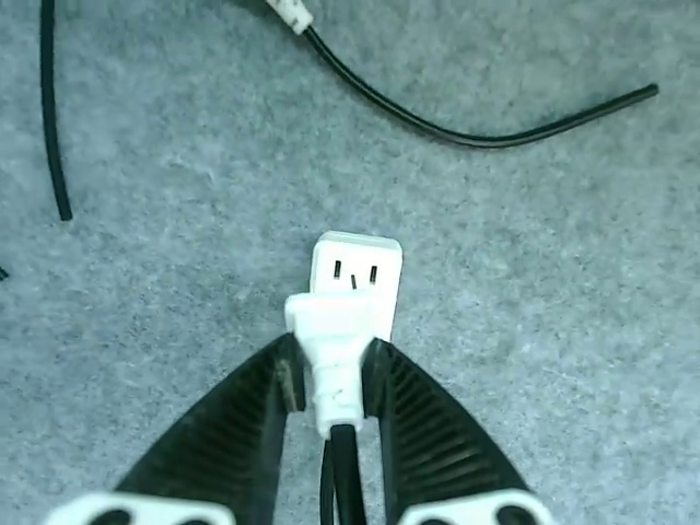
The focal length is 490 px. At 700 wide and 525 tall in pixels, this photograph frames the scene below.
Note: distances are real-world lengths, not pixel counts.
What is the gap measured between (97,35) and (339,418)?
14.6 cm

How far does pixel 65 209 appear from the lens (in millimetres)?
174

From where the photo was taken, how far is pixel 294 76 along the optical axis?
167mm

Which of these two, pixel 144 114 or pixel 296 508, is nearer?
pixel 144 114

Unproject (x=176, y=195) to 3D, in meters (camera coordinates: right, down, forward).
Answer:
(-0.066, -0.024, 0.176)

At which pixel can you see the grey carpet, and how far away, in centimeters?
(548, 328), 19.0 centimeters

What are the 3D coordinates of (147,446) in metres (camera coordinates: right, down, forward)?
(-0.087, 0.075, 0.201)

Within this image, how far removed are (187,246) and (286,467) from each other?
0.099m

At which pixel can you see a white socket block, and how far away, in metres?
[358, 263], 0.163 metres

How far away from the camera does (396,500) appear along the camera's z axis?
79mm

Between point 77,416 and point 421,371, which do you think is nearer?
point 421,371

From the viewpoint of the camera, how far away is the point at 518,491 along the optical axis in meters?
0.080

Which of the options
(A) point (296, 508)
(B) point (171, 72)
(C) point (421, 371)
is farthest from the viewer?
(A) point (296, 508)

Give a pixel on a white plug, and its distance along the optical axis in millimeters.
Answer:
(333, 339), 125 millimeters

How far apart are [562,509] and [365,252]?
145 mm

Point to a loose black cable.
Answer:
[465, 138]

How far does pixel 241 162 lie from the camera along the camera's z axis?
174 mm

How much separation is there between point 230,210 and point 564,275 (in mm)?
126

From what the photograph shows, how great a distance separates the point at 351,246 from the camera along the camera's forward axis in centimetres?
16.2

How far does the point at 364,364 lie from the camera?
4.83 inches

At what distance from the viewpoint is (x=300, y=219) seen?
7.04 inches
